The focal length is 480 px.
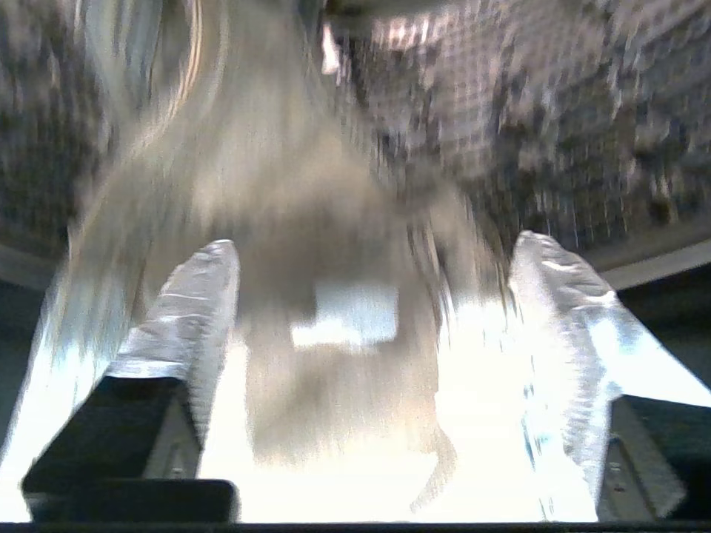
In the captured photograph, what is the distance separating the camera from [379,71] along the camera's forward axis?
1.538 feet

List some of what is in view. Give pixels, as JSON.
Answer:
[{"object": "drum", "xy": [602, 111]}]

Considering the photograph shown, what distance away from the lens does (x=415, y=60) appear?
1.506 feet

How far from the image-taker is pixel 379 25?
0.492 m

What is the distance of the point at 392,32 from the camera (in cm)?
48.4

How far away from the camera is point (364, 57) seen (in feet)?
1.581
